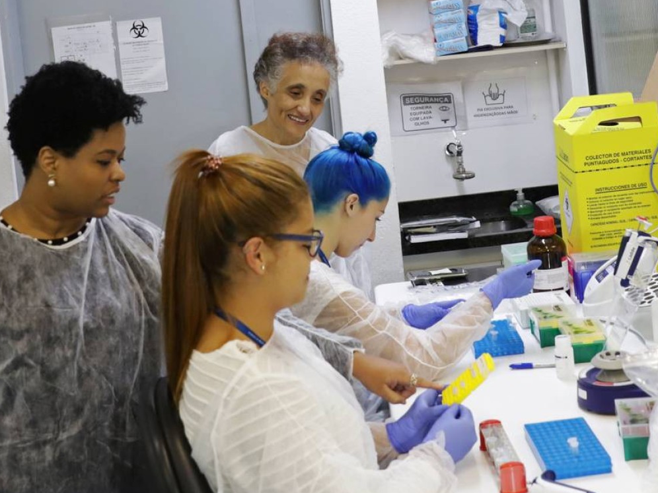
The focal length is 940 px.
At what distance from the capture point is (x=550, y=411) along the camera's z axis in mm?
1674

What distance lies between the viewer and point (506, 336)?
2.08 metres

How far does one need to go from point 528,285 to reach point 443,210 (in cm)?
181

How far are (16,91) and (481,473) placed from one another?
2.39m

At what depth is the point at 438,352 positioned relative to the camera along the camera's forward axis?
1.96 m

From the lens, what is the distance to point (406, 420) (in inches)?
63.7

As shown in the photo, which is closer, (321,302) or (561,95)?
(321,302)

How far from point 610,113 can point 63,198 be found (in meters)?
1.48

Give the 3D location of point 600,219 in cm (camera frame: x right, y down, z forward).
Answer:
(70, -7, 244)

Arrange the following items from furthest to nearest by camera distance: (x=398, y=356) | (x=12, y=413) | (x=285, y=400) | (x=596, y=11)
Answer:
(x=596, y=11) > (x=398, y=356) > (x=12, y=413) > (x=285, y=400)

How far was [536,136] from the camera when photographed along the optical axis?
3.93 m

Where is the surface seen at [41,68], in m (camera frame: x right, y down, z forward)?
(-0.49, -0.31, 1.60)

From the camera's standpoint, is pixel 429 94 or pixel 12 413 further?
pixel 429 94

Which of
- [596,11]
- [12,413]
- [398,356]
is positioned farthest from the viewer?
[596,11]

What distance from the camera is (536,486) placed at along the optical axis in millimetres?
1352

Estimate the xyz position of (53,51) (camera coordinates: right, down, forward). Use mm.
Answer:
(-993, -706, 3360)

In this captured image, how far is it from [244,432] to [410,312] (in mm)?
1178

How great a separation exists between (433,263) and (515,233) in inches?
13.1

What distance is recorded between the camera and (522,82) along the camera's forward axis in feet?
12.8

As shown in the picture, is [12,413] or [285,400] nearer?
[285,400]

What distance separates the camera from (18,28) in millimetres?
3326

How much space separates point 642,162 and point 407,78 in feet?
5.32

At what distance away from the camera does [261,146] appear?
2.84 meters
